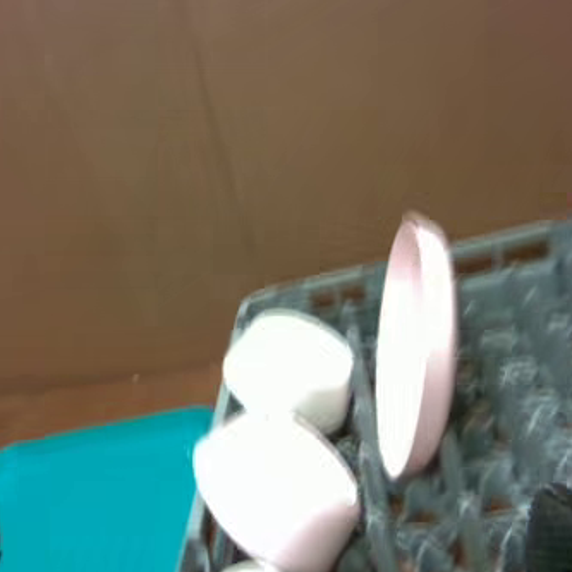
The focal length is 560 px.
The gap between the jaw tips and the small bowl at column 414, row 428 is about 26.0 cm.
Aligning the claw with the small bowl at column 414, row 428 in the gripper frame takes 9.2 cm right and 13.4 cm down.
